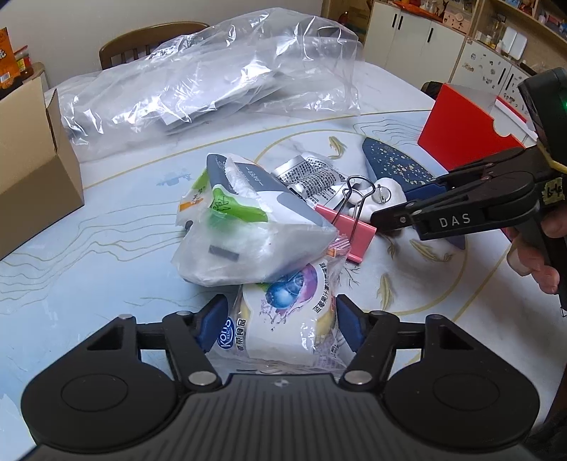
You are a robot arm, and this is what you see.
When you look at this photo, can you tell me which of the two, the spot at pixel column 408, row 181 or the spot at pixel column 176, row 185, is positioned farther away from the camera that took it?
the spot at pixel column 408, row 181
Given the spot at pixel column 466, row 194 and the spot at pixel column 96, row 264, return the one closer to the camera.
the spot at pixel column 466, row 194
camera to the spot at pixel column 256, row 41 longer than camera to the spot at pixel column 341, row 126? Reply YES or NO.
NO
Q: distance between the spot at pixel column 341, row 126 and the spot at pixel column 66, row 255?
14.3 inches
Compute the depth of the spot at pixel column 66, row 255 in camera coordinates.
7.2 inches
